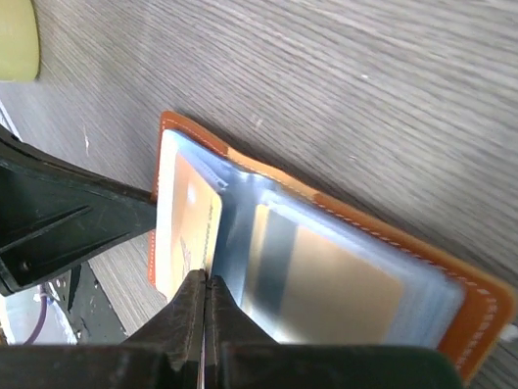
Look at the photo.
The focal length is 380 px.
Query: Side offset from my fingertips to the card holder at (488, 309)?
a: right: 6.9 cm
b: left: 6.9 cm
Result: a
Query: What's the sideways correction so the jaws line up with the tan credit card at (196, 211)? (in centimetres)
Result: Left: 0.4 cm.
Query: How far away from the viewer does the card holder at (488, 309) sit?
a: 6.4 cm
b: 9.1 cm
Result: b
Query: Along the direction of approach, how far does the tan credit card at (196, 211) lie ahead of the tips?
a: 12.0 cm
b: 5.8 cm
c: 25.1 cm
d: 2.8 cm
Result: d
